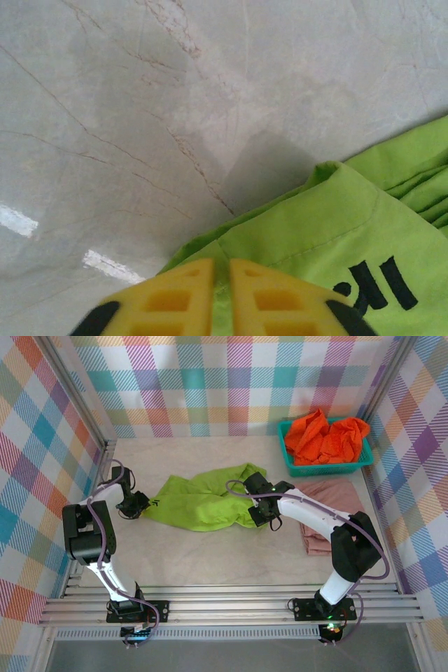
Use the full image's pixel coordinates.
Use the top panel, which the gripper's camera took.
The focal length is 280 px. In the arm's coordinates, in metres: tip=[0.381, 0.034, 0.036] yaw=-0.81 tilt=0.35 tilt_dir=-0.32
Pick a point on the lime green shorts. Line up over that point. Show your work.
Lime green shorts: at (336, 245)
Going straight down, the gripper lands at: (210, 250)
Offset right in the image ≈ 0.037 m
Offset up in the image ≈ 0.009 m
Image right, in the arm's axes = (cos(yaw), sin(yaw)) = (cos(-0.81), sin(-0.81)) = (0.689, -0.724)
Image up, in the arm's axes = (-sin(yaw), cos(yaw)) = (0.724, 0.689)
Move = offset right * image right + offset up * image up = 0.037 * (0.689, -0.724) + 0.009 * (0.724, 0.689) = (0.032, -0.021) m
New position = tip + move = (0.381, 0.034) + (0.032, -0.021) = (0.413, 0.013) m
Length of the move = sqrt(0.032^2 + (-0.021)^2) = 0.038 m
Already lined up (within 0.02 m)? 0.038 >= 0.02, so no
